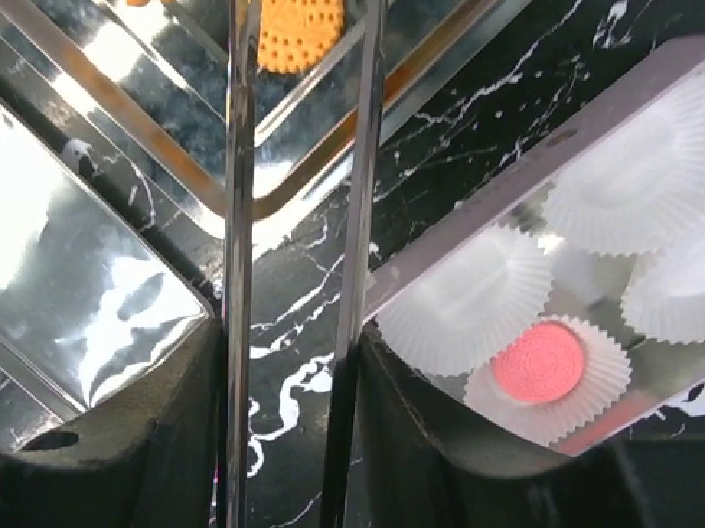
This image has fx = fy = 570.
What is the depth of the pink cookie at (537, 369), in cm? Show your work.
Actual size ≈ 4.5 cm
Edges: (508, 394), (577, 336)
Size in pixels = √((577 - 508)² + (394 - 336)²) = 90 px
Distance from the camera = focal length × actual size / size in pixels = 570 × 4.5 / 90 = 28.5 cm
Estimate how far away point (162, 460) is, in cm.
7.3
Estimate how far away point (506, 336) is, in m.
0.260
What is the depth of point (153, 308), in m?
0.307
